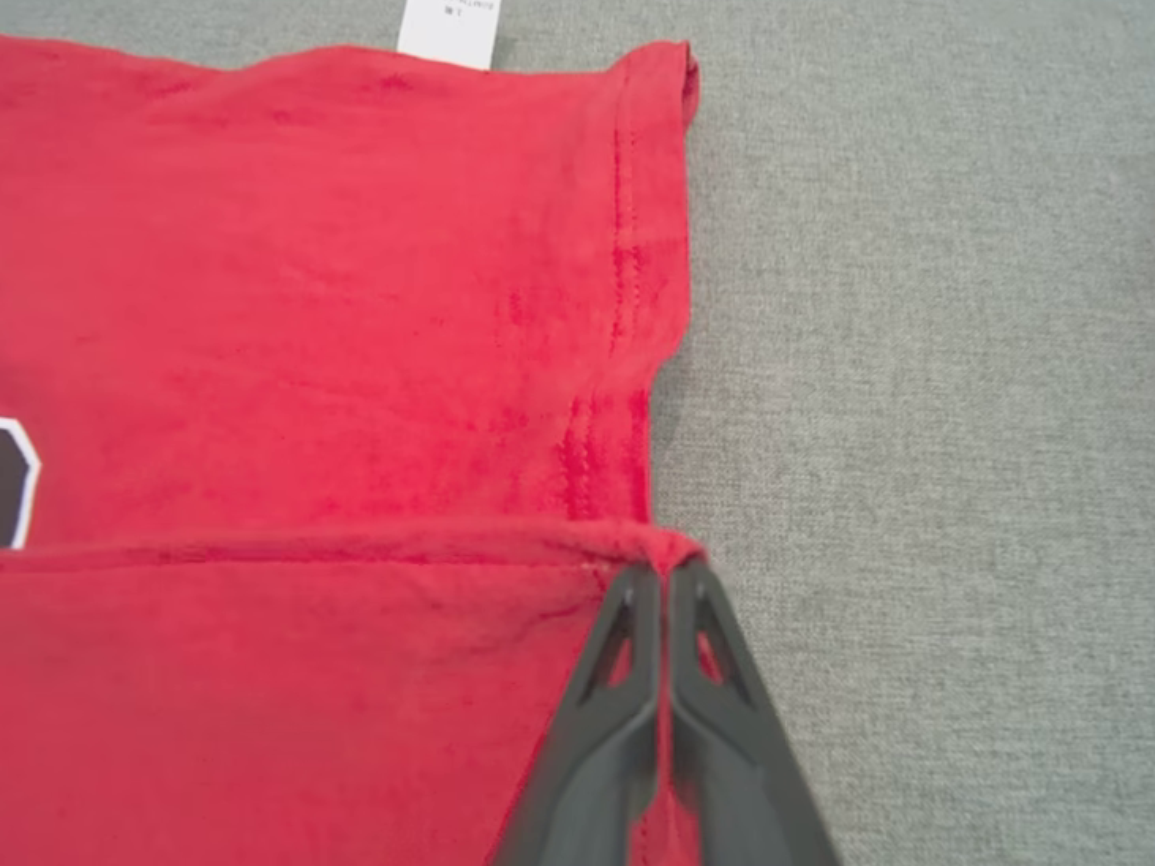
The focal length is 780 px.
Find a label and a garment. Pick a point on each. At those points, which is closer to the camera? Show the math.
Label: pixel (470, 15), depth ≈ 22.2 cm
Garment: pixel (154, 350), depth ≈ 18.0 cm
Compare the depths: 18.0 < 22.2
Closer to the camera: garment
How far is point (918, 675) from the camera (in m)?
0.163
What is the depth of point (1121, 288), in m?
0.207
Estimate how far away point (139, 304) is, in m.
0.185
